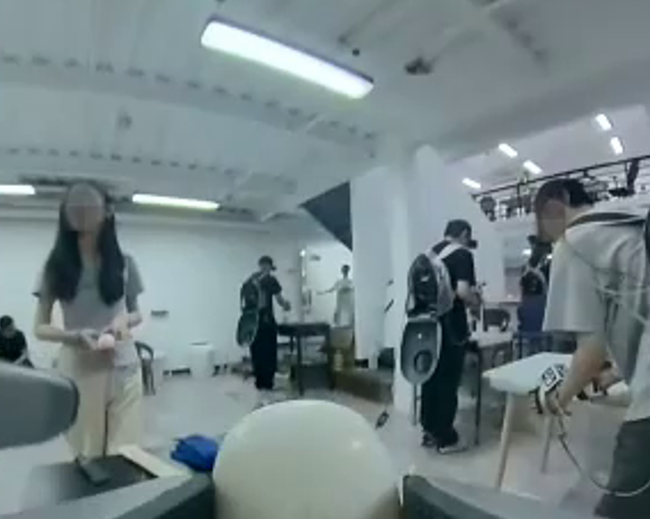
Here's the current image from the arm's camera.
Between pixel (21,110) and pixel (136,138), what's the distance, in meters? A rough figure will do.
Answer: Straight line: 1.3 m.
How far does pixel (353,348) sit from pixel (481,440), in meters? A rough figure will do.
Answer: 2.5 m or so.
What's the camera's distance to pixel (94,113), in meters? A rough figure will do.
Answer: I'd estimate 3.0 m.
